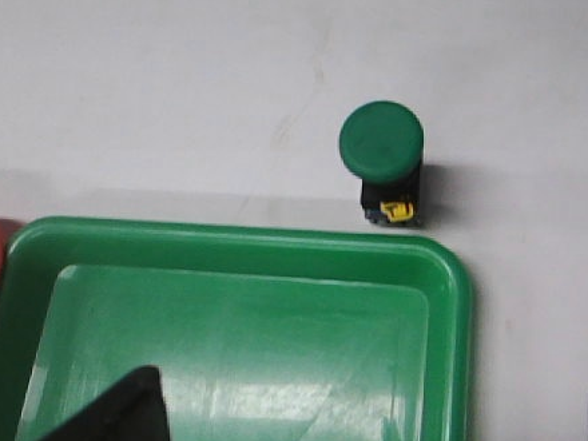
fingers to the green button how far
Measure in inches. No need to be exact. 8 inches
